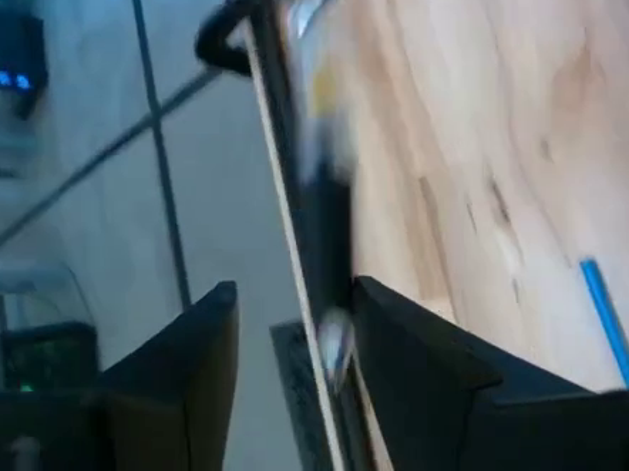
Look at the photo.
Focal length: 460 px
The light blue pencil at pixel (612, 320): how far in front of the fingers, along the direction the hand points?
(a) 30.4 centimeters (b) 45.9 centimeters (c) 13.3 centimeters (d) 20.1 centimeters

(c)

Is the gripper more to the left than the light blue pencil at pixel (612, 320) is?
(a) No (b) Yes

(b)

